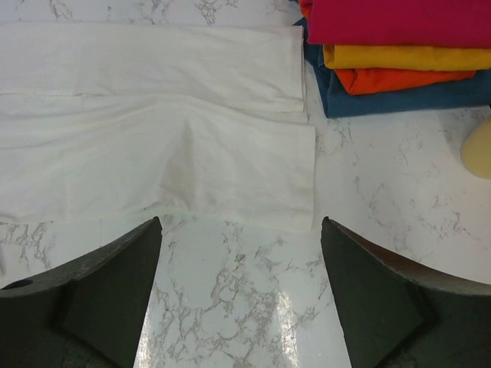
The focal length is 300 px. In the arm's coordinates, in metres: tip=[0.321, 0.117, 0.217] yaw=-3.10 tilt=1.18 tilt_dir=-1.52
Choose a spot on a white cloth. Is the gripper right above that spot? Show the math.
White cloth: at (239, 68)
Where the gripper would land: (246, 258)
Offset right in the picture ≈ -0.006 m
Offset up in the picture ≈ 0.256 m
Picture right, in the arm's axes = (cos(yaw), sin(yaw)) = (cos(-3.10), sin(-3.10)) = (-0.999, -0.042)
Picture up, in the arm's axes = (-sin(yaw), cos(yaw)) = (0.042, -0.999)
Move = offset right · picture right + offset up · picture up = -0.006 · (-0.999, -0.042) + 0.256 · (0.042, -0.999) = (0.017, -0.255) m
Target = tip + move = (0.321, 0.117) + (0.017, -0.255) = (0.338, -0.138) m
Distance to move = √(0.017² + (-0.255)²) = 0.256 m
Lined up (within 0.02 m)? 0.256 ≥ 0.02, so no
